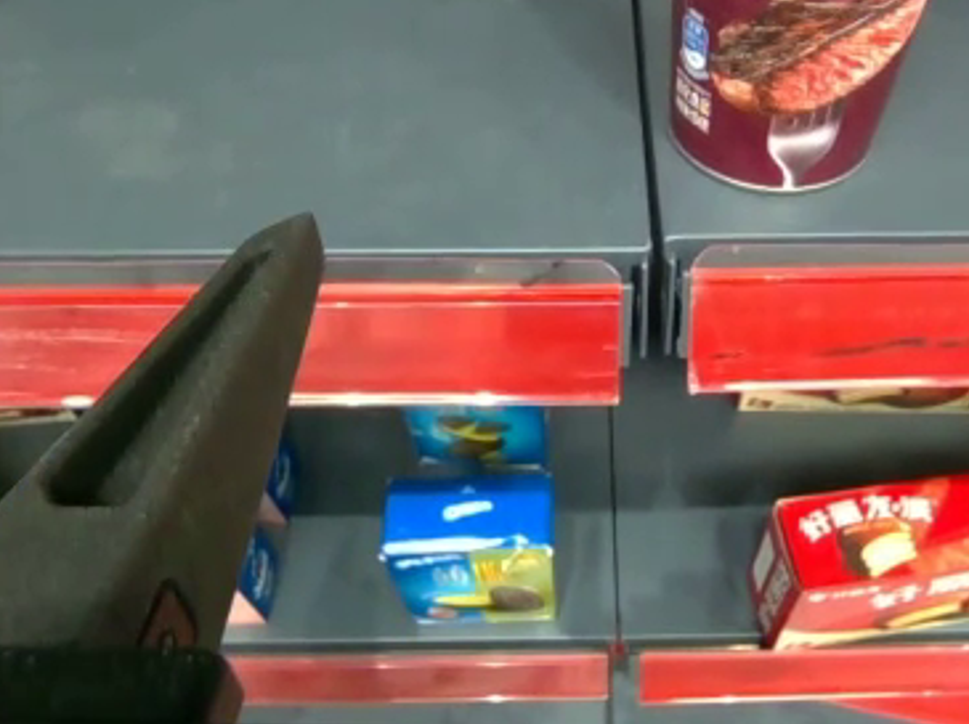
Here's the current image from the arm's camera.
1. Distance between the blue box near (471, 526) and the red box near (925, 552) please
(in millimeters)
248 mm
